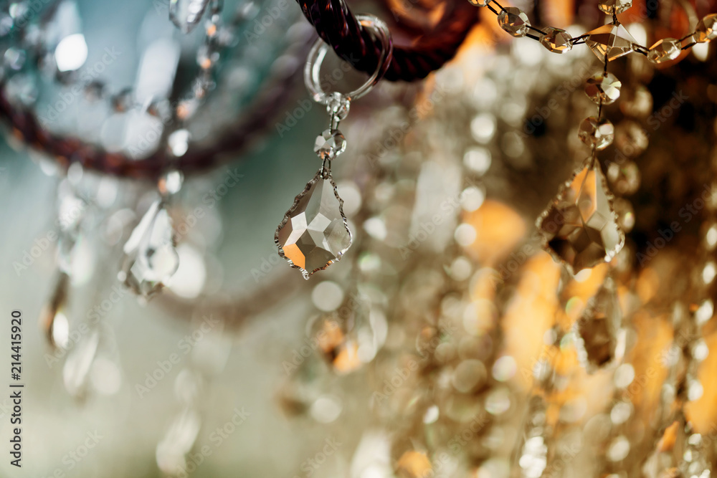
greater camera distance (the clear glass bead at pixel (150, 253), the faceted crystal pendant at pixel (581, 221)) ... The clear glass bead
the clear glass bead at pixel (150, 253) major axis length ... 53 mm
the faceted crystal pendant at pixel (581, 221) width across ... 35 mm
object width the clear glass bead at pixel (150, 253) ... 30 mm
